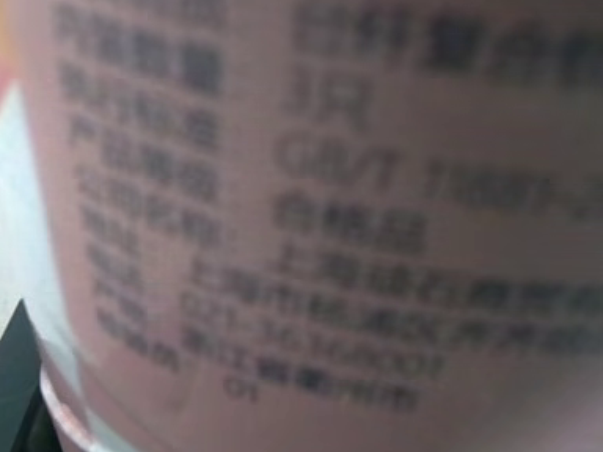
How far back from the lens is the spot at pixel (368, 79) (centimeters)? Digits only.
3.9
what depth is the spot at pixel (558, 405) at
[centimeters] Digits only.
4.9
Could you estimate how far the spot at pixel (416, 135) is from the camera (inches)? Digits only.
1.6
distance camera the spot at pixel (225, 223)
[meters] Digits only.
0.042
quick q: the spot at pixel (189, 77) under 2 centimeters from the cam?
no
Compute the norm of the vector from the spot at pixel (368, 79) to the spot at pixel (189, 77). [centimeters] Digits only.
1.1
